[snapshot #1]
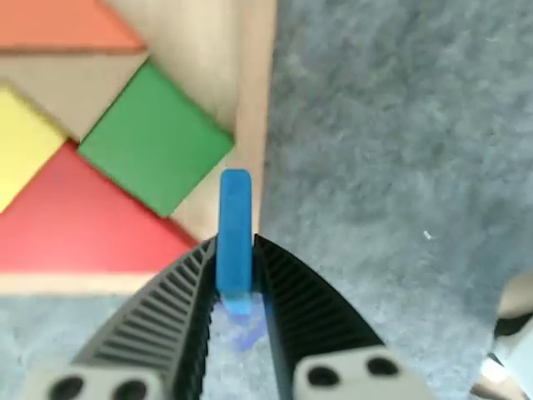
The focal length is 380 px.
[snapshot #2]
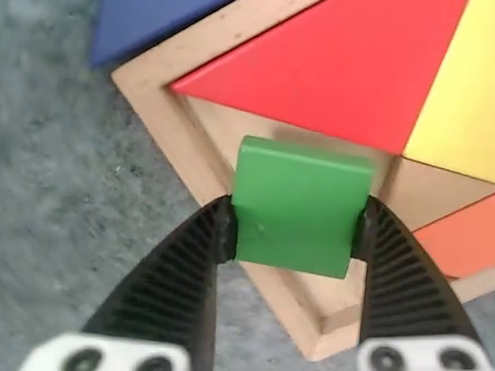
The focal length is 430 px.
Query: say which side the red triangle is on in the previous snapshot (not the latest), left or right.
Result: Left.
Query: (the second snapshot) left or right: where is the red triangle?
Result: Right.
